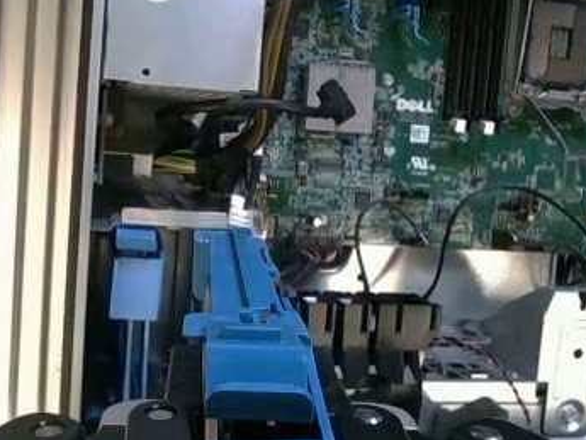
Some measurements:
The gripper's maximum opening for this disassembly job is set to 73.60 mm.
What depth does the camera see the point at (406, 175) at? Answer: 46.1 cm.
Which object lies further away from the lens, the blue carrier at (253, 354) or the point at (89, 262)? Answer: The point at (89, 262).
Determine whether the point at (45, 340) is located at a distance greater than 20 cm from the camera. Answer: Yep.
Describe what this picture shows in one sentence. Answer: The picture looks down into an open computer case, with a circuit board, cables, metal panels and plastic drive-bay parts, and the gripper at the bottom edge.
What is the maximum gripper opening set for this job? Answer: 73.60 mm
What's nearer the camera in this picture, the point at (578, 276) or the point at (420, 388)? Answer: The point at (420, 388).
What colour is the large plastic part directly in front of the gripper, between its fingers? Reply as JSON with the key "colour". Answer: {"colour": "blue"}
